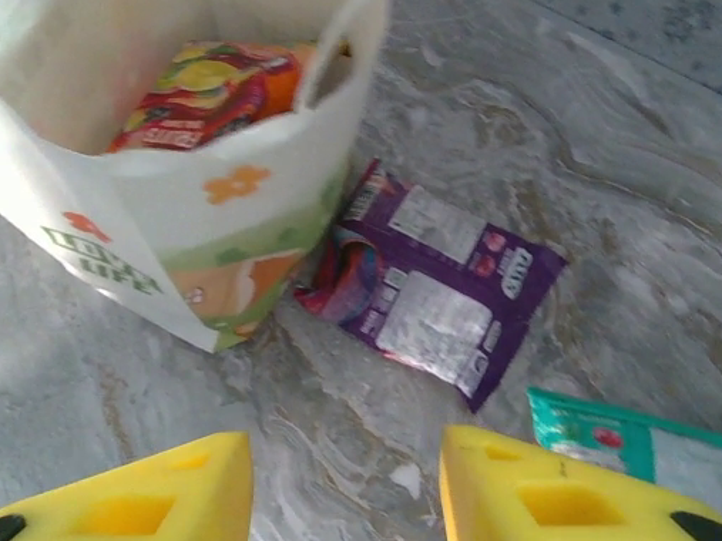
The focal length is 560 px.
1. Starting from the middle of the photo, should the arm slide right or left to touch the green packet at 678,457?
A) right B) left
A
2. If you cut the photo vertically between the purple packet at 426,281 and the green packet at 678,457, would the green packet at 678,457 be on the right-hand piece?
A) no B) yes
B
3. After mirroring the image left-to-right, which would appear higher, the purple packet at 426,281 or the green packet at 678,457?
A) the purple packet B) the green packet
A
